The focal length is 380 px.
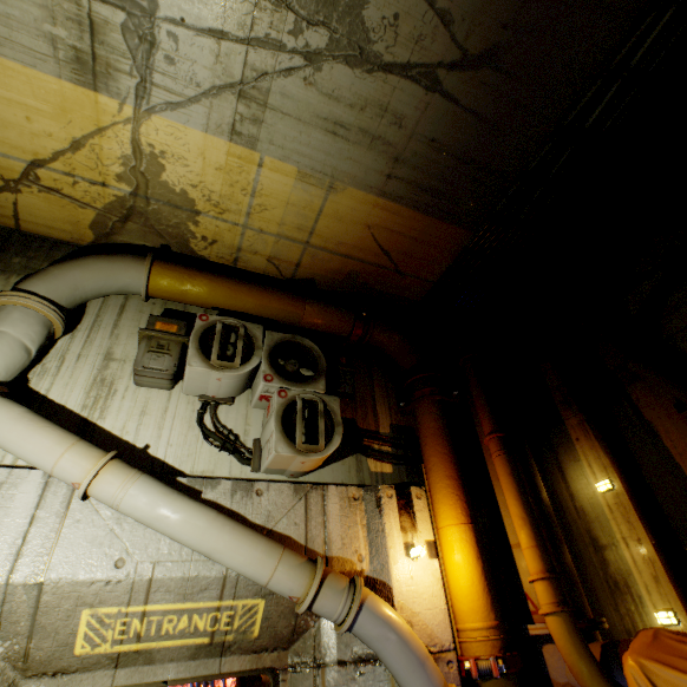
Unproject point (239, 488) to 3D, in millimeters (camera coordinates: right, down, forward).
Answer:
(-1076, 1497, 3933)

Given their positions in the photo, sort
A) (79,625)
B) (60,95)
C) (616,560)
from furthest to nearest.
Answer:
1. (616,560)
2. (60,95)
3. (79,625)

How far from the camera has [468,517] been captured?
4330mm

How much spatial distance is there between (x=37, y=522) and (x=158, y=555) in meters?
1.00

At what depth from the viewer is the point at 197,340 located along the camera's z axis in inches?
173

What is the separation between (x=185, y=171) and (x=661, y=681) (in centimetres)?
648

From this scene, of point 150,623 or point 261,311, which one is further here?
point 261,311

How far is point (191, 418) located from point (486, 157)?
4.73 meters

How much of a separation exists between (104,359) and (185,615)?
9.34 feet

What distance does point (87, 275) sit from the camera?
433cm

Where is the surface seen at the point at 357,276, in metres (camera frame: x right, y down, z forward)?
(0.22, -1.06, 5.99)

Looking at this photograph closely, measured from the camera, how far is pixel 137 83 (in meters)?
3.78

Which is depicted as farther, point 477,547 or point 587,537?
point 587,537

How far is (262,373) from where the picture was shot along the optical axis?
4.47 meters

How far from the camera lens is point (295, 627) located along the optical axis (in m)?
3.74

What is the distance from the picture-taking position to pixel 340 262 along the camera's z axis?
18.8 ft

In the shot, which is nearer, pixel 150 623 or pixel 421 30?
pixel 150 623

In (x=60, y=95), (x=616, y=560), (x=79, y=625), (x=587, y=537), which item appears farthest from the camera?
(x=587, y=537)

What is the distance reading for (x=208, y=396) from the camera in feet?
15.3

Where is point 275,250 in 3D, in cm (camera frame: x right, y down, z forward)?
(-98, -134, 550)

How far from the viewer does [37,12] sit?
131 inches

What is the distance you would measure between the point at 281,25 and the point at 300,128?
894 millimetres

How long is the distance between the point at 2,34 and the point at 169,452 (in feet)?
13.6
